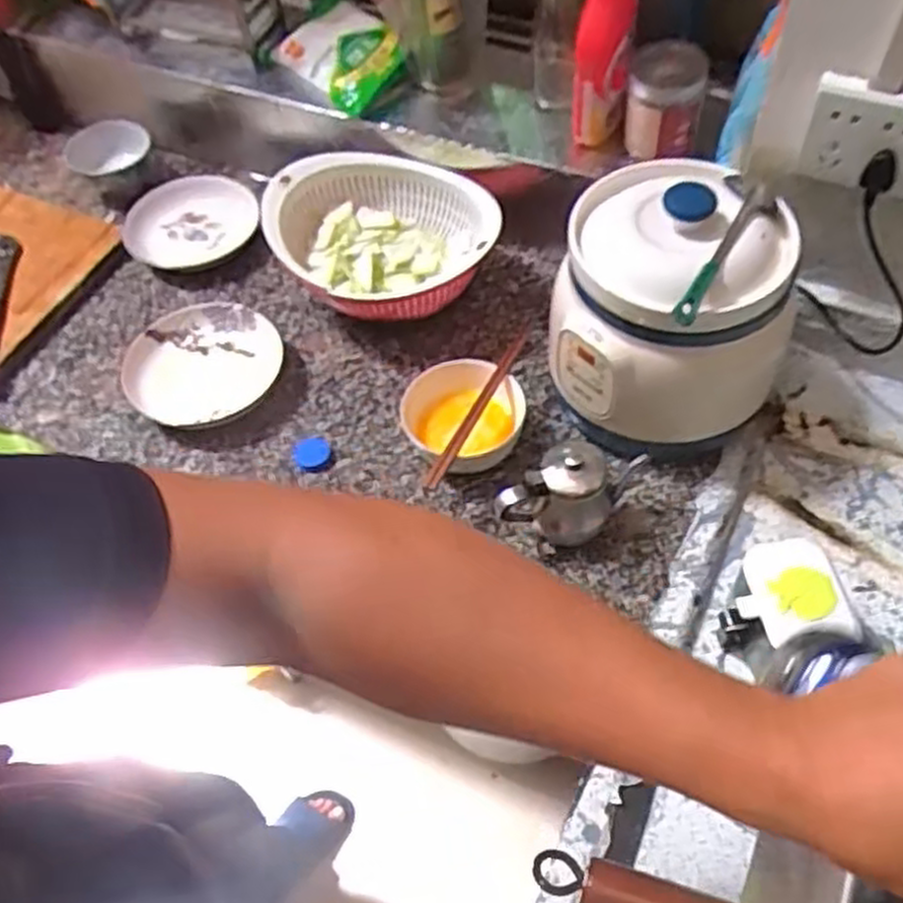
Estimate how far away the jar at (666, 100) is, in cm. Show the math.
Opposite edges: (671, 39), (661, 159)
Physical size: about 12.9 cm
Size in the image = sqrt((671 - 661)^2 + (159 - 39)^2) = 120 px
Focal length: about 790 px
Distance = focal length * physical size / size in the image = 790 * 12.9 / 120 = 84.9 cm
